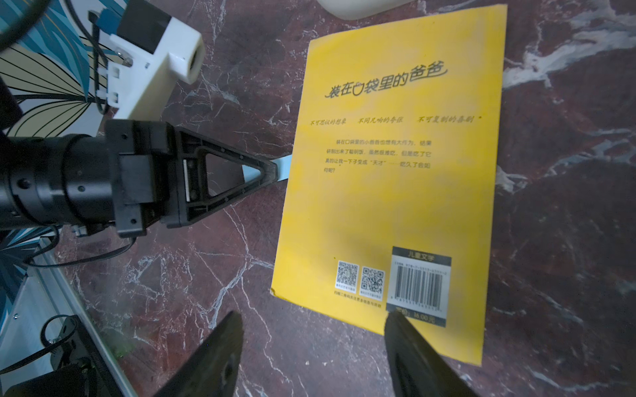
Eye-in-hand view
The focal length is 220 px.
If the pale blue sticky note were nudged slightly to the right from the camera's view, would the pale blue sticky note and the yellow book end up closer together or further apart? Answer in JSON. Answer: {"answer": "closer together"}
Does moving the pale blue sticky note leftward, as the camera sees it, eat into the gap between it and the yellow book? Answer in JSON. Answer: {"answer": "no"}
